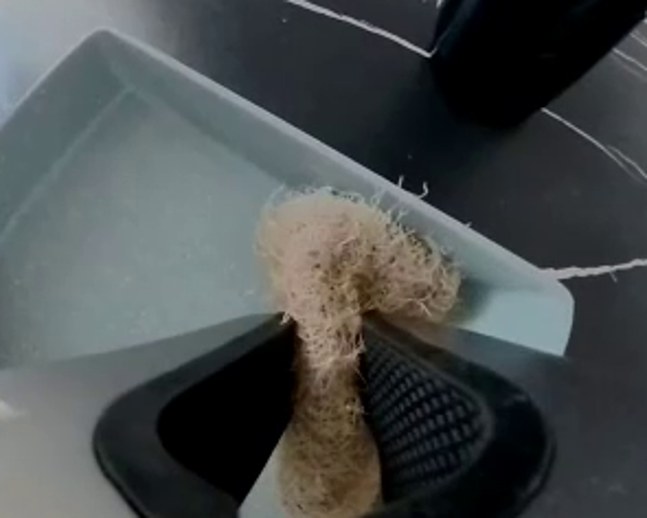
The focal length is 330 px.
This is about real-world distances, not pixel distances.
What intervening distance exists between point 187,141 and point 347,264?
0.083 metres

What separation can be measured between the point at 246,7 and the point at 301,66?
0.053 meters

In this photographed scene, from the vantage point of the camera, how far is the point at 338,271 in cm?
12.0

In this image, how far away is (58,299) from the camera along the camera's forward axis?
0.380 feet

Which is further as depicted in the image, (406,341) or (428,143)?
(428,143)

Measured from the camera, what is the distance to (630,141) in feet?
0.488

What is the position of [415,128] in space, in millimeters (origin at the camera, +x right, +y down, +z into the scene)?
(43, -58, 139)

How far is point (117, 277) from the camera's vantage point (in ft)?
0.390

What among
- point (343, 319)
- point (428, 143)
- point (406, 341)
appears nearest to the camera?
point (406, 341)

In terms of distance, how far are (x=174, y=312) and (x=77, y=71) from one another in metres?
0.115

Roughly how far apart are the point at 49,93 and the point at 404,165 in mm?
161

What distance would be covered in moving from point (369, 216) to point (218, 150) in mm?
67

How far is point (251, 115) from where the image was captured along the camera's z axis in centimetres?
11.3

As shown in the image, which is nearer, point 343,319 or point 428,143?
point 343,319

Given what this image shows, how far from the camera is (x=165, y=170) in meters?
0.125

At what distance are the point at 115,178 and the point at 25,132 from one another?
4.8 centimetres

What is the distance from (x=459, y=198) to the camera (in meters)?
0.136

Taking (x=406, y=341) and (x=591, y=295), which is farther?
(x=591, y=295)

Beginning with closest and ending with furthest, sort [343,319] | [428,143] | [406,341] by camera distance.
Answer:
1. [406,341]
2. [343,319]
3. [428,143]

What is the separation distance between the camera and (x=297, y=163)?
12.4 centimetres

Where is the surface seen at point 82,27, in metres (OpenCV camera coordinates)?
(-0.143, -0.122, 0.133)

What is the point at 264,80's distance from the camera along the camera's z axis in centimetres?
13.7

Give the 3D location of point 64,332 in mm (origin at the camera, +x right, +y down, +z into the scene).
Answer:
(-99, 34, 115)
